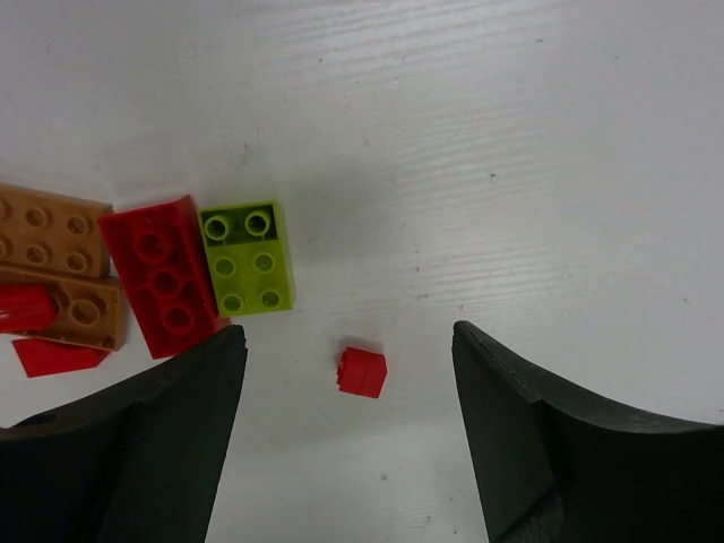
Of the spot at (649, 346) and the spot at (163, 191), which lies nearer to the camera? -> spot at (163, 191)
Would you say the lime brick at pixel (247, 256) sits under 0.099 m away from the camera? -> No.
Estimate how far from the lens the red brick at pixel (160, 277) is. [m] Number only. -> 0.182
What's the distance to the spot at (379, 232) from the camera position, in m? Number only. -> 0.202
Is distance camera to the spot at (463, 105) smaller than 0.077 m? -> No.
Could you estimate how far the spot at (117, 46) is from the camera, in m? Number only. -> 0.170
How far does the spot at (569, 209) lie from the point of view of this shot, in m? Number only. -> 0.204
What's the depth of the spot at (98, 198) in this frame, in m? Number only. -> 0.189
